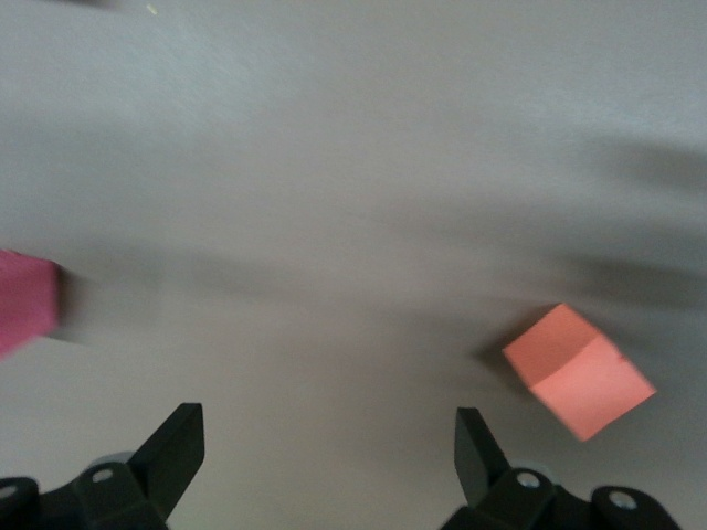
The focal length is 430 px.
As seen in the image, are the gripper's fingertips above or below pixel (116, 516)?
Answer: above
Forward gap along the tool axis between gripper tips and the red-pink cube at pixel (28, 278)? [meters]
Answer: 0.154
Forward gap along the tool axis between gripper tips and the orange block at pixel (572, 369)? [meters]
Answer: 0.122
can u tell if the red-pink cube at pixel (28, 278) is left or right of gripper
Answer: left
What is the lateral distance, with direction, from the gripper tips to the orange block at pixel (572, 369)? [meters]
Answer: right 0.156
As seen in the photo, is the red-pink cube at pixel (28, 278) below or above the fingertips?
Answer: above
